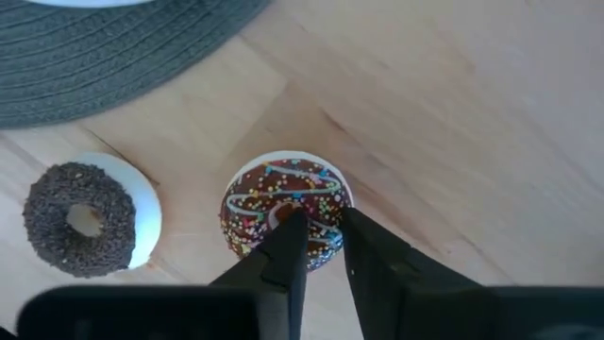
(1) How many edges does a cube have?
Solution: A cube has twelve edges.
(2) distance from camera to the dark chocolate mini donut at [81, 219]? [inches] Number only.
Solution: 4.6
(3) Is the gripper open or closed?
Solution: The gripper is partly open, with a gap between its fingers.
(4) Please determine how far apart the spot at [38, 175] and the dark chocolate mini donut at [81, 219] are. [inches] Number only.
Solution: 1.5
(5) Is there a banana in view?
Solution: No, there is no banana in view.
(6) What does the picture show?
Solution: Two dark gripper fingers reach toward a sprinkled chocolate donut on a light wooden surface, with another dark donut to the left and part of a dark woven mat above.
